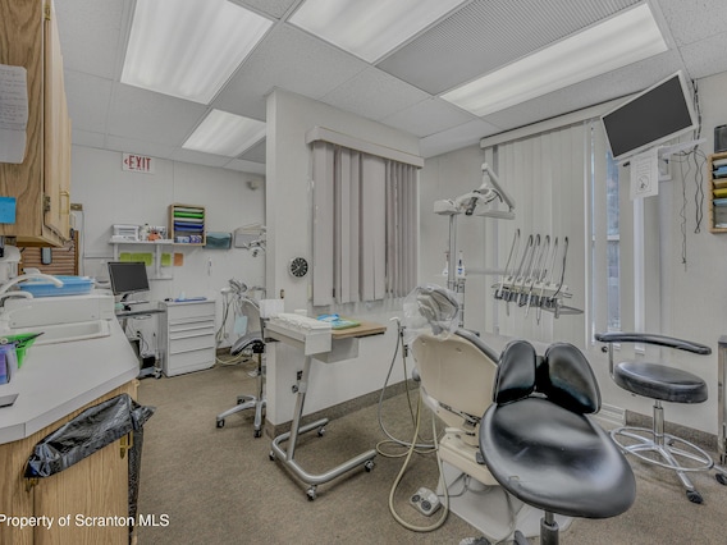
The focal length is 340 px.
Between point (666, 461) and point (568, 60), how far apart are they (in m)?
2.83

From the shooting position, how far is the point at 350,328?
7.25 ft

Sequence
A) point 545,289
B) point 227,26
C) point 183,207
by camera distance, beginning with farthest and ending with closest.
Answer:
point 183,207, point 545,289, point 227,26

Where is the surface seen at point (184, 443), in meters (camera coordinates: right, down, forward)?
(-1.34, 1.28, 2.48)

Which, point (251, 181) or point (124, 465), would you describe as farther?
point (251, 181)

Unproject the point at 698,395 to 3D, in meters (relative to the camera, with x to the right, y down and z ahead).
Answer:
(1.94, 0.72, 2.00)

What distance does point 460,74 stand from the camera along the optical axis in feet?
8.20

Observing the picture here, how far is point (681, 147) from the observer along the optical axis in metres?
2.27

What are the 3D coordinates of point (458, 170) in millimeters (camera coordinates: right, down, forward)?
(1156, -1236, 4115)

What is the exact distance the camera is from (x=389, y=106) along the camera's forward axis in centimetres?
299

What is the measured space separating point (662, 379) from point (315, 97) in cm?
316

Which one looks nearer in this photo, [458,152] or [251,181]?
[458,152]

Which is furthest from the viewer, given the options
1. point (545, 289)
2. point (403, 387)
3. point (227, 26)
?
point (403, 387)

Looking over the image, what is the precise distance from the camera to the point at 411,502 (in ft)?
6.21

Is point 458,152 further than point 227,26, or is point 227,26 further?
point 458,152

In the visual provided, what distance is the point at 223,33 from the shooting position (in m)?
2.09

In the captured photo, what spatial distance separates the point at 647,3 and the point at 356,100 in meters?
1.88

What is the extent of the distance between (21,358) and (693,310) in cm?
403

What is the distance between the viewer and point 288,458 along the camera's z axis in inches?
82.7

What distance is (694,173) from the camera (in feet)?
8.42

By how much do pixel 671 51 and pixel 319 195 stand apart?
2544 millimetres

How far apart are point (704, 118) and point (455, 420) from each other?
9.50 feet

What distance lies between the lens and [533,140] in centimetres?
339
